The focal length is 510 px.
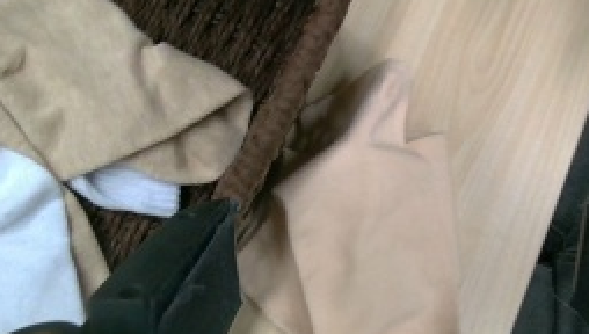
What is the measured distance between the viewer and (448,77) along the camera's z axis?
0.918ft

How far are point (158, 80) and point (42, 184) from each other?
0.065 meters

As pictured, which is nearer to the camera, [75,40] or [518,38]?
[75,40]

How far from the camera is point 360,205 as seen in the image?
231 millimetres

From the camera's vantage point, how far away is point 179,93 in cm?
23.0

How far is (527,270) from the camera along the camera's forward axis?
0.874 feet

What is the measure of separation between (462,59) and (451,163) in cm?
6.1

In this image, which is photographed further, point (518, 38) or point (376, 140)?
point (518, 38)

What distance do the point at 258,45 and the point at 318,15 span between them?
4.52 inches

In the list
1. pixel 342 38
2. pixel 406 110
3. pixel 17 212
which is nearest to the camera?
pixel 17 212

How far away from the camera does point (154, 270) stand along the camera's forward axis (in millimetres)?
75

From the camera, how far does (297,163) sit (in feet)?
0.842

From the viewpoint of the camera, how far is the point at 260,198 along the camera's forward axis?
0.256 metres

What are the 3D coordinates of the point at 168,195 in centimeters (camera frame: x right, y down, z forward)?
(-5.6, 1.3, 23.5)

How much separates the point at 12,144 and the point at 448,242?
0.673 ft

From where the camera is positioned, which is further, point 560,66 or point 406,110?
point 560,66

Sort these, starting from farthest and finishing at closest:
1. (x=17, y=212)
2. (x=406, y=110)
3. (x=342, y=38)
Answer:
(x=342, y=38)
(x=406, y=110)
(x=17, y=212)

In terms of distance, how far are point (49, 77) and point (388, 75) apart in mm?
151

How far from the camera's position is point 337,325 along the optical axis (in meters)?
0.247

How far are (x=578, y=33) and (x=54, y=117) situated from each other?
289 mm

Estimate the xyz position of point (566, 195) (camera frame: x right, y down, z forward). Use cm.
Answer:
(21.4, 2.2, 37.1)

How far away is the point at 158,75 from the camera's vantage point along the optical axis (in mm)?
230

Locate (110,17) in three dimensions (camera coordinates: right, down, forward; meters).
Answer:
(-0.077, -0.063, 0.228)
